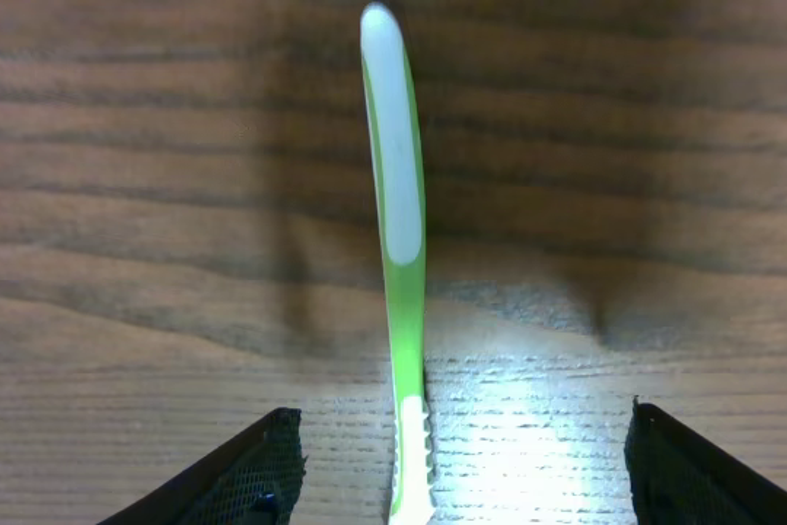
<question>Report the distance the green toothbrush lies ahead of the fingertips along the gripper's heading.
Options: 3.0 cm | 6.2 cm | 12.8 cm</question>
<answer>3.0 cm</answer>
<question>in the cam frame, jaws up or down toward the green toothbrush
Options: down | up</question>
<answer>up</answer>
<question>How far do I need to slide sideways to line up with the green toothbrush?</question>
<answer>left by 1.2 cm</answer>
